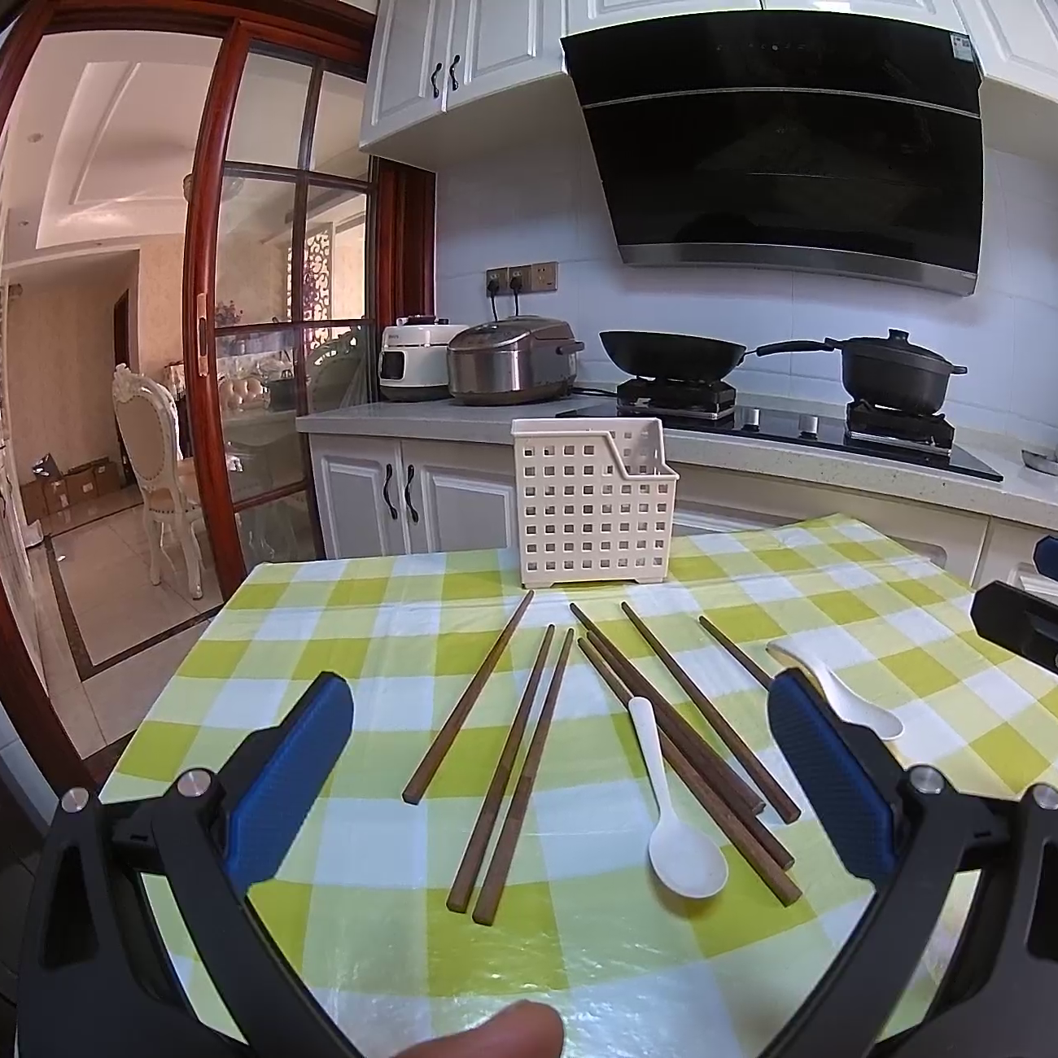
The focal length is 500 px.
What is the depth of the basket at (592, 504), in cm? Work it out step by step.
Physical size ≈ 14.1 cm
Opposite edges: (518, 505), (675, 499)
Size in the image = √((675 - 518)² + (505 - 499)²) = 157 px
Depth = focal length × physical size / size in the image = 500 × 14.1 / 157 = 44.9 cm
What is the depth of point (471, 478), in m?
0.982
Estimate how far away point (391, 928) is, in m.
0.159
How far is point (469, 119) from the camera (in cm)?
99.7
